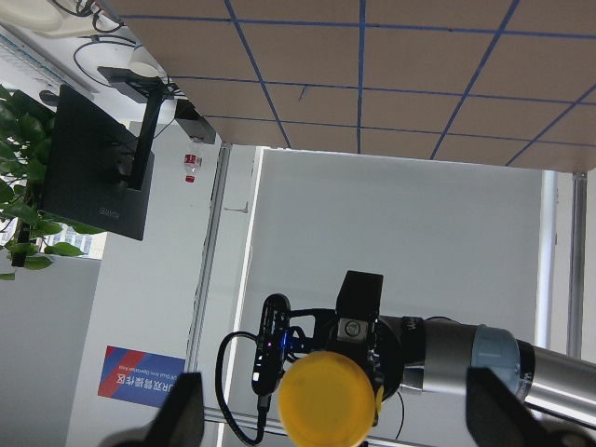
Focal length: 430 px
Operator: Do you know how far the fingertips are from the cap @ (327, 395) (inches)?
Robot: 4.6
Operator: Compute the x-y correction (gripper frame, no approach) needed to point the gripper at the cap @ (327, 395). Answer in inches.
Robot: 0.2 to the right, 2.3 down
